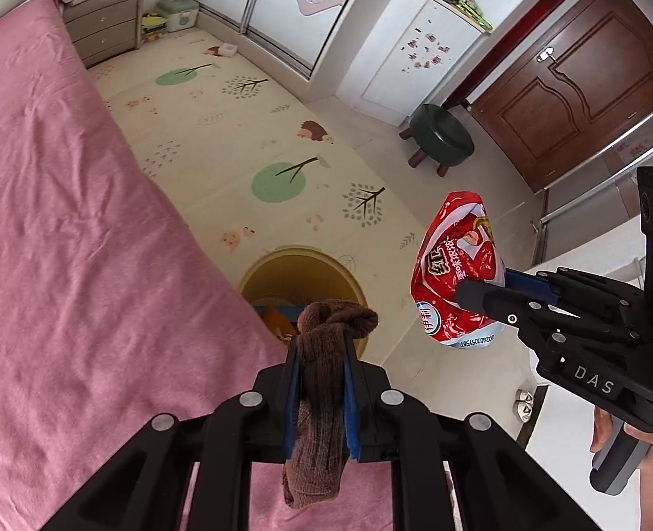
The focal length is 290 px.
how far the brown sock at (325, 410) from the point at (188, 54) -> roughly 1645mm
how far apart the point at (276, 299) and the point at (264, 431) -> roughly 726mm
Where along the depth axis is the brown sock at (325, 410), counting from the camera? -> roughly 96mm
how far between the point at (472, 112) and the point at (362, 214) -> roughly 1790mm
